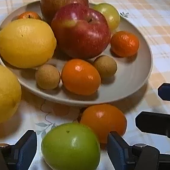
### The lemon at 26,42 is how far from the camera? (Unit: cm)
Looks like 21.9 cm.

### The lemon at 26,42: how wide? (Unit: cm)
Best guess: 6.1 cm.

### Which lies at a shorter distance from the camera: the green fruit at 71,150 or the mandarin at 105,119?
It's the green fruit.

### Camera distance of the beige plate at 134,77? (Unit: cm)
It's about 25.9 cm away.

